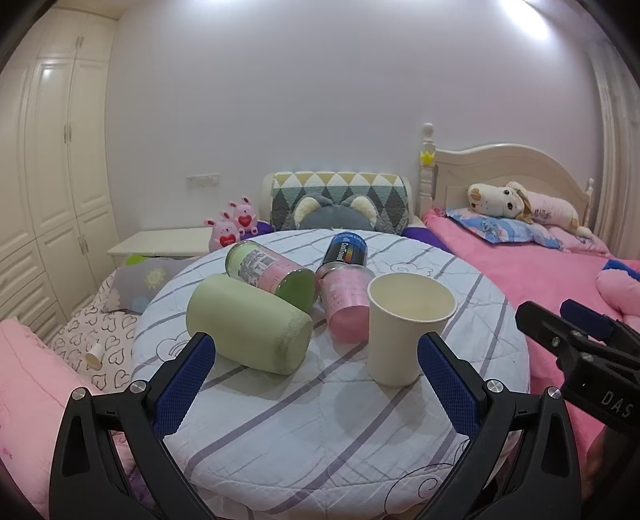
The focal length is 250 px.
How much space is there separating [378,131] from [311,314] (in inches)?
45.97

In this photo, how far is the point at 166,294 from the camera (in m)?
0.330

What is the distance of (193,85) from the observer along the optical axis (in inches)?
41.33

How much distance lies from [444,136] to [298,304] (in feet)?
4.325

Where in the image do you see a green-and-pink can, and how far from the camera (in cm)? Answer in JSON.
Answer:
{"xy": [268, 274], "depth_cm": 27.1}

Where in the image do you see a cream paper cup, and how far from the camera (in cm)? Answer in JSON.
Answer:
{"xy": [402, 327], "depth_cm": 15.6}

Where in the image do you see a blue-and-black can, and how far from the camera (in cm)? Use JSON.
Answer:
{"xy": [345, 249], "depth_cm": 32.6}

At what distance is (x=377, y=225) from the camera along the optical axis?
1036 millimetres

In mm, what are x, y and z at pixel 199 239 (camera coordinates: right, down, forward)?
(-649, -135, 1282)

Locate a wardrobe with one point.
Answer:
(43,180)

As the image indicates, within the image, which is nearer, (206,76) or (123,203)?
(206,76)

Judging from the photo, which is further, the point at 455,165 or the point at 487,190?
the point at 455,165

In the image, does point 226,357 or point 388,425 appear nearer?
point 388,425

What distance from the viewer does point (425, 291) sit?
7.92 inches

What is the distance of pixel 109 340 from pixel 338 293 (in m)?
1.056

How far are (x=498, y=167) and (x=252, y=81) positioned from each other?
1.485 m

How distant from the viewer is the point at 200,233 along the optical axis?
4.512 ft

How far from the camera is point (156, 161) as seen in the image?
4.191ft

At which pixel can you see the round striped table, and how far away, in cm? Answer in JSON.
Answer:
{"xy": [320, 431], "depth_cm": 15.6}

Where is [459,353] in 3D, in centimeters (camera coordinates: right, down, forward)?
(15.2, 9.5, 21.6)

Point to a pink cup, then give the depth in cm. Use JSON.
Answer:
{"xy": [345, 303], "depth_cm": 23.5}

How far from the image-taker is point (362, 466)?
12.7 centimetres

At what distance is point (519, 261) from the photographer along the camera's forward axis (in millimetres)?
730
